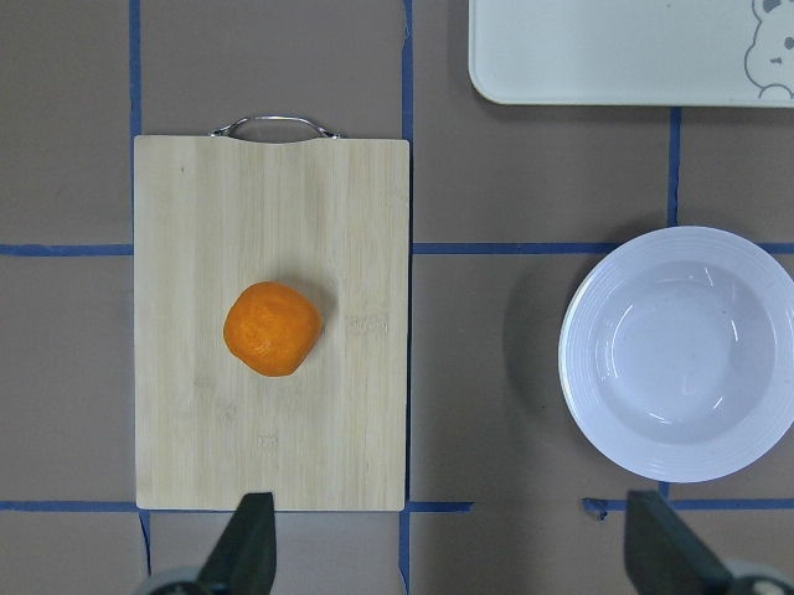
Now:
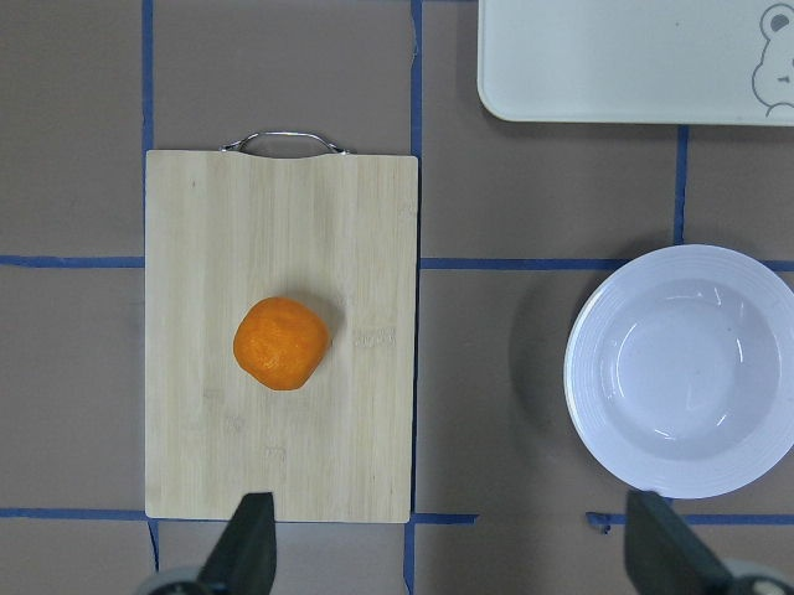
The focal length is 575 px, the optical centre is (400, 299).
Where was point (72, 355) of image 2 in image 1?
[61, 344]
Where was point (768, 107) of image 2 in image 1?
[761, 88]
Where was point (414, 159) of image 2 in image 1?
[406, 143]
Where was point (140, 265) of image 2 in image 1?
[130, 253]
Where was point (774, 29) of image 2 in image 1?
[766, 9]
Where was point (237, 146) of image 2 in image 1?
[226, 131]
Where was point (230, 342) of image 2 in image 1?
[220, 329]
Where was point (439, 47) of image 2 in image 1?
[430, 30]
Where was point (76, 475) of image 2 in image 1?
[65, 466]
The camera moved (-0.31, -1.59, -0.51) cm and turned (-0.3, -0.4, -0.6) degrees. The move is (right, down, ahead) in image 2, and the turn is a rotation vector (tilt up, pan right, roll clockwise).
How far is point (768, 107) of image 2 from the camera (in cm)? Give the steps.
Match in image 1: (761, 88)
Lens distortion: small
Corrected for the turn = (761, 88) rotated by (0.3, 0.4, 0.6) degrees = (770, 87)
Parallax in y = 87 - 107 = -20 px
Pixels from centre = 87 - 299 = -212 px
Depth = (focal length * move down - pixels from centre * move ahead) / parallax = (575 * (-1.59) - (-212) * (-0.51)) / (-20) = (-914.25 - 108.12) / (-20) = -1022.37 / (-20) = 51.1 cm
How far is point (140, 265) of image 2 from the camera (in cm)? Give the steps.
Match in image 1: (130, 253)
Lens distortion: small
Corrected for the turn = (130, 253) rotated by (0.3, 0.4, 0.6) degrees = (135, 247)
Parallax in y = 247 - 265 = -18 px
Pixels from centre = 247 - 299 = -52 px
Depth = (focal length * move down - pixels from centre * move ahead) / parallax = (575 * (-1.59) - (-52) * (-0.51)) / (-18) = (-914.25 - 26.52) / (-18) = -940.77 / (-18) = 52.3 cm
